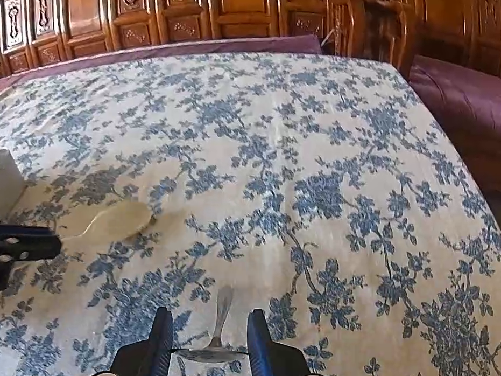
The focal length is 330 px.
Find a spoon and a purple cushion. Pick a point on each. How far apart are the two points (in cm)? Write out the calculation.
Spoon: at (120, 221), depth ≈ 30.1 cm
Purple cushion: at (464, 99), depth ≈ 61.3 cm
Difference across the image ≈ 81.8 cm
Depth difference = 61.3 - 30.1 = 31.2 cm
Straight-line distance = sqrt(difference across the image^2 + depth difference^2) = sqrt(81.8^2 + 31.2^2) = 87.5 cm
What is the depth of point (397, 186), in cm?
29.4
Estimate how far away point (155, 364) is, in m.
0.09
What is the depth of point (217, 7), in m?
1.07
